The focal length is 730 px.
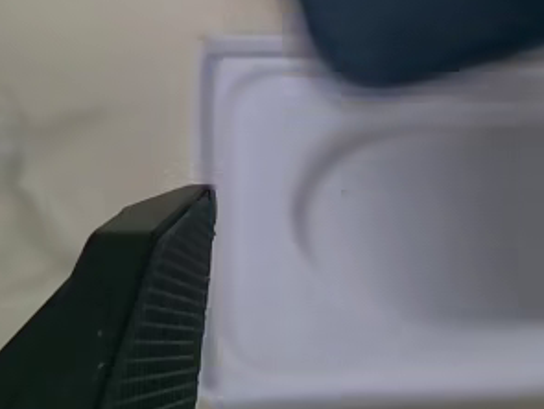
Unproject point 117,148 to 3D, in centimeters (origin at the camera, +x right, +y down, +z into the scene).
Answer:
(-3.9, -1.4, 18.6)

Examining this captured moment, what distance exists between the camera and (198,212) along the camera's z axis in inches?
3.66

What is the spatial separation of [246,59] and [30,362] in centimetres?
14.0

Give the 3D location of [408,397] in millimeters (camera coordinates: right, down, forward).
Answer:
(27, 38, 146)

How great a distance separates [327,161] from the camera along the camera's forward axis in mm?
178

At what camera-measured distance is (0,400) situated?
0.064 metres

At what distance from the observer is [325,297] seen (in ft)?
0.528

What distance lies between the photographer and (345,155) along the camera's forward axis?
17.9 cm

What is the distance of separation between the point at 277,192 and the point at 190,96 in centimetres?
3.7

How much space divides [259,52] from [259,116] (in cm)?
2.1

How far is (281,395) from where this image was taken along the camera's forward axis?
14.8cm

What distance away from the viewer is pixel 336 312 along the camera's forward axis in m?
0.159

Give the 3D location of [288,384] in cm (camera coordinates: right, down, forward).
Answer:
(0.4, 3.6, 15.0)

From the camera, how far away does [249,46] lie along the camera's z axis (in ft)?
0.645

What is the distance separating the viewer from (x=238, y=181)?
17.7 cm
